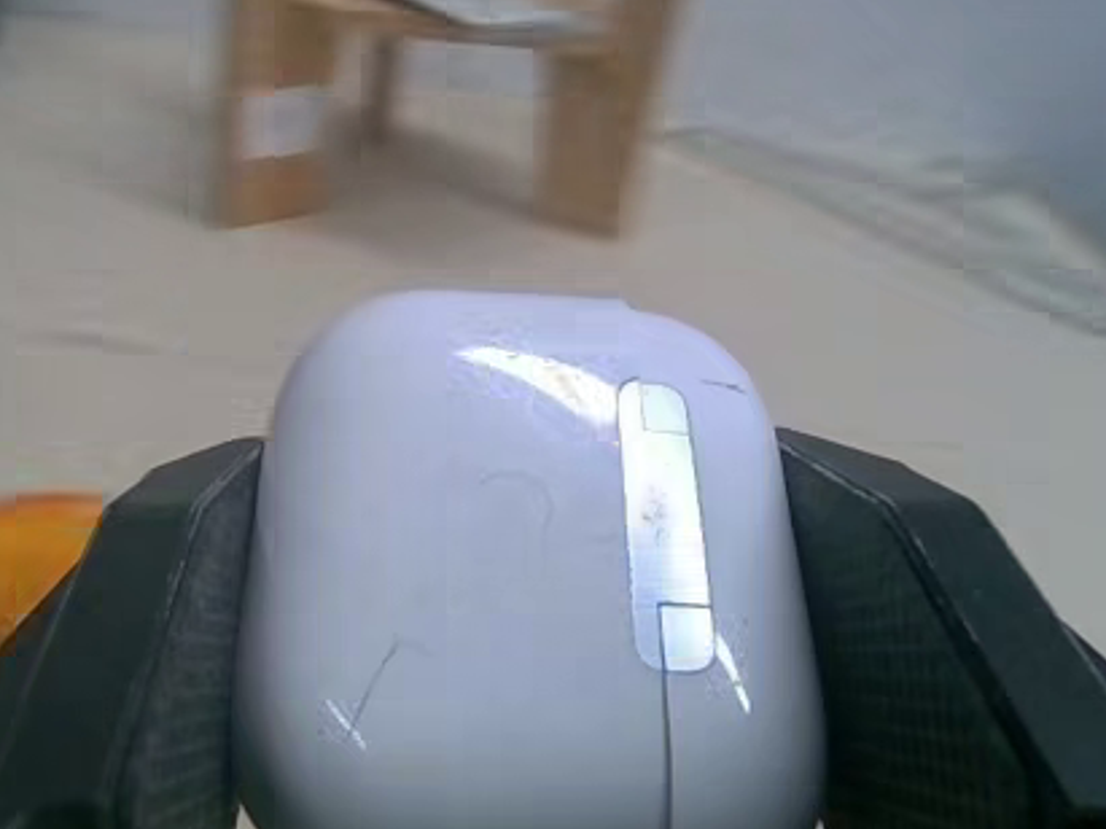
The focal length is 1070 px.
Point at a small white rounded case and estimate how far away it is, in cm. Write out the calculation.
Position in the image: (528, 679)
Opposite edges: (250, 584), (808, 628)
Span in pixels = √((808 - 250)² + (628 - 584)²) = 560 px
True span ≈ 4.3 cm
Depth = focal length × true span / span in pixels = 1070 × 4.3 / 560 = 8.2 cm
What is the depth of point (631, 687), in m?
0.076
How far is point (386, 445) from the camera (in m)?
0.088
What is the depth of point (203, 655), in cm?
7.2
